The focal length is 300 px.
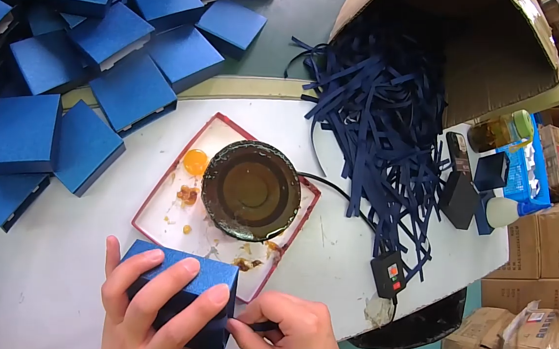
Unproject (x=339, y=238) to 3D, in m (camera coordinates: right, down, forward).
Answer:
(0.095, 0.098, 0.463)

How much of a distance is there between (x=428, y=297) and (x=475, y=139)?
0.447m

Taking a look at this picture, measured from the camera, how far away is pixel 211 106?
42.7cm

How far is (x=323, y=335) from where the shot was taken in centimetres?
21.9

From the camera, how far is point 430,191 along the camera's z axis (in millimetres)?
568

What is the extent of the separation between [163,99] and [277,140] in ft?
0.580

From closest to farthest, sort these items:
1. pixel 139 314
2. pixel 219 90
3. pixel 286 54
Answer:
1. pixel 139 314
2. pixel 219 90
3. pixel 286 54

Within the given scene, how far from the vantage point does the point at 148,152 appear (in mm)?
377

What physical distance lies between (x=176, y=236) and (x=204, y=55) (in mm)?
259

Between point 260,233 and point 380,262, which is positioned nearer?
point 260,233

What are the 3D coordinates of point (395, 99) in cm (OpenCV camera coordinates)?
(22.1, -14.6, 53.1)

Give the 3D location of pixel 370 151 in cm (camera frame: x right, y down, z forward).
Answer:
(16.0, -4.3, 51.4)

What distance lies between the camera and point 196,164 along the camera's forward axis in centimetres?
39.5

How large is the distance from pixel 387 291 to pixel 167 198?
38.1 cm

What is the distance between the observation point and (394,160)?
0.538 m

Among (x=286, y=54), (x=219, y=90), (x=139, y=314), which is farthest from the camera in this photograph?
(x=286, y=54)

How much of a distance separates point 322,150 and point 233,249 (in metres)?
0.211

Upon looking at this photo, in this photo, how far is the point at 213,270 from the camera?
20.9 centimetres

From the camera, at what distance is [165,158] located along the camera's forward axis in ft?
1.258

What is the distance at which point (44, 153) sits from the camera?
0.831 feet

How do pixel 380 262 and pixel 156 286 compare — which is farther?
pixel 380 262

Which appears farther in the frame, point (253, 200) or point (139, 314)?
point (253, 200)

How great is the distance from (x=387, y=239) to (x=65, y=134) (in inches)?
20.37
